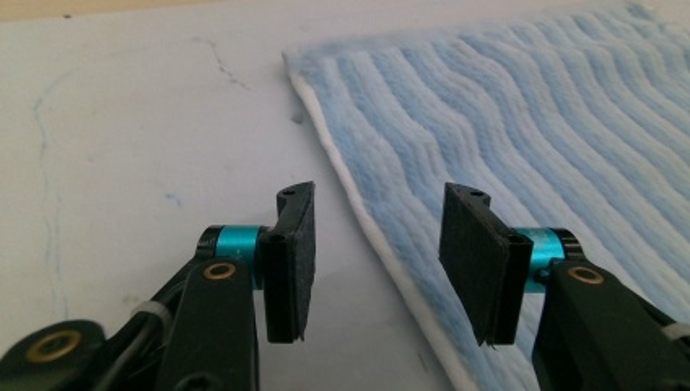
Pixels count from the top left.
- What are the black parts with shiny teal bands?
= They are the fingers of the gripper.
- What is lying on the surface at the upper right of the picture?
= It is a soft, striped cloth that looks like a towel or mat.
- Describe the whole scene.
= A black gripper with two open fingers is held over a pale, marked surface. A striped cloth lies across the right side of the view, and the left side of the surface has only faint marks on it.
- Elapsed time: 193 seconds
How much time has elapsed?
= 193 seconds have elapsed.
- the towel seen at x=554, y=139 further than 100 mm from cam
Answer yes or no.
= yes
